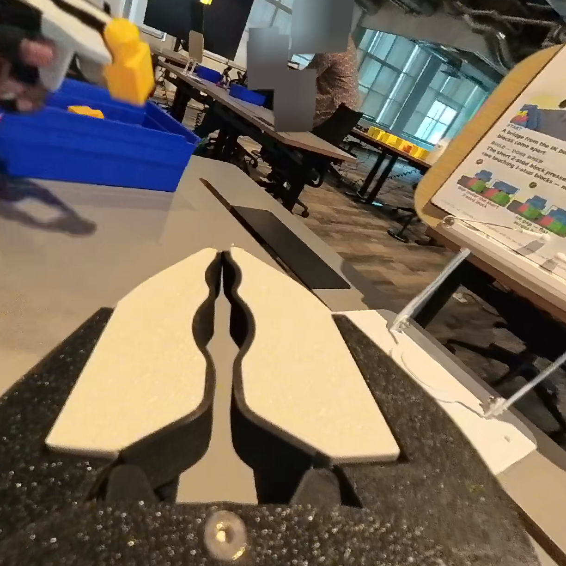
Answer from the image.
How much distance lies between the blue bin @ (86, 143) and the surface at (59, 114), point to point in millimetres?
Approximately 54 mm.
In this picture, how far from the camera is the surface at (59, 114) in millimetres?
Roughly 429 mm from the viewpoint.
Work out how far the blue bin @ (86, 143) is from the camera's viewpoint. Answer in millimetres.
Roughly 479 mm from the viewpoint.
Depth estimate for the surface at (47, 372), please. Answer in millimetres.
69 mm.
